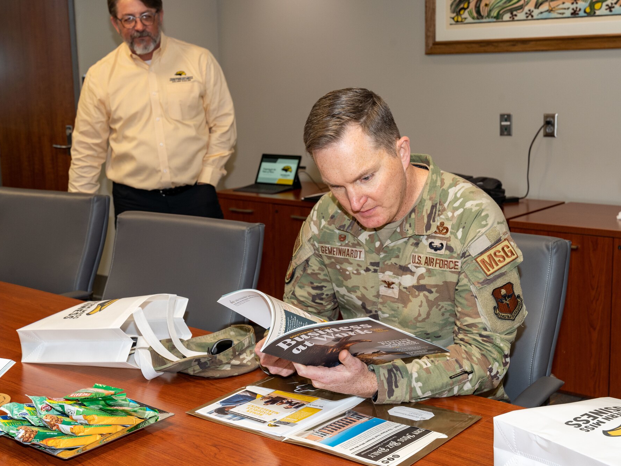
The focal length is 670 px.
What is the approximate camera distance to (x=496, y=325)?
1.36 metres

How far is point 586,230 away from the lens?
2.73 meters

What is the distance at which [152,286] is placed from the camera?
6.59 feet

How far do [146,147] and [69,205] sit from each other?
0.81m

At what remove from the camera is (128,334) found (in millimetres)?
1483

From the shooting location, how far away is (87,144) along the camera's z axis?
3137 mm

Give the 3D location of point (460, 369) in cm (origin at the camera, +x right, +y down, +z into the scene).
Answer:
(29, 26, 130)

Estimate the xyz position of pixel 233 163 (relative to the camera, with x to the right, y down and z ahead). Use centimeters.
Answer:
(-55, -50, 482)

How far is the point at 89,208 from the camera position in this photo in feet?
7.71

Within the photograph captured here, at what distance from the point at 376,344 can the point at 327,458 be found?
23 centimetres

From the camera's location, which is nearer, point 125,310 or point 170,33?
point 125,310

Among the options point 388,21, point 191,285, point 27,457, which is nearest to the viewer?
point 27,457

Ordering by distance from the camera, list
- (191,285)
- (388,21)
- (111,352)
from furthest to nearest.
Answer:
(388,21), (191,285), (111,352)

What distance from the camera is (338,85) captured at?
4.22m

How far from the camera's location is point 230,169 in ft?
15.9

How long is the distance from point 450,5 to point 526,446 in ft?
10.2

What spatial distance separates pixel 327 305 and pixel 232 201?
2.38 meters

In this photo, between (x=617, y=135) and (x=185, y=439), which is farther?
(x=617, y=135)

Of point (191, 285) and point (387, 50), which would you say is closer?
point (191, 285)

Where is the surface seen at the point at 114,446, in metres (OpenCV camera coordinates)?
(-0.33, 0.36, 1.12)

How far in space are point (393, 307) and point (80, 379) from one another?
708 mm

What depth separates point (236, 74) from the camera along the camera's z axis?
474 centimetres

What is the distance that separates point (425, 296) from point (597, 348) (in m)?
1.61
